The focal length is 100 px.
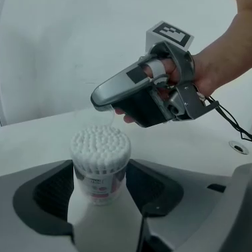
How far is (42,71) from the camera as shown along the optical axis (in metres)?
0.462

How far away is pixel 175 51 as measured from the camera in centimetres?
11.5

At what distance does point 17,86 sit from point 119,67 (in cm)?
58.2

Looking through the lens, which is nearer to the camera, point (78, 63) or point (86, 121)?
point (86, 121)

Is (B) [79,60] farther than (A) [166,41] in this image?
Yes

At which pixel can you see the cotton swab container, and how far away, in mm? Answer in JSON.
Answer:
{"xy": [101, 161], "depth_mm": 70}

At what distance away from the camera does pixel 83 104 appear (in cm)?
57.9

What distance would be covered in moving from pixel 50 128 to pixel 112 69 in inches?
17.20

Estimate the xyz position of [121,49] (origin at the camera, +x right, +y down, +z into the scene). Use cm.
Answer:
(-0.9, -39.9, 43.5)

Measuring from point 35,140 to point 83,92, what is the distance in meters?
0.444

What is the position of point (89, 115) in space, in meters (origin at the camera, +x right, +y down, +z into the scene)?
(-0.130, -0.036, 0.345)

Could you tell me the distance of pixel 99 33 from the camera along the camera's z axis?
1.272 feet

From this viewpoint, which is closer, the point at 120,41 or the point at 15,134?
the point at 15,134

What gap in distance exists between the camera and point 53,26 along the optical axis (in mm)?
320

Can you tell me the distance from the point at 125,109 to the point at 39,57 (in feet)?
2.440

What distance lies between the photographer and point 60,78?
1.634ft

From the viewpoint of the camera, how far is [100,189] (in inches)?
3.54

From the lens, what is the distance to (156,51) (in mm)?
120
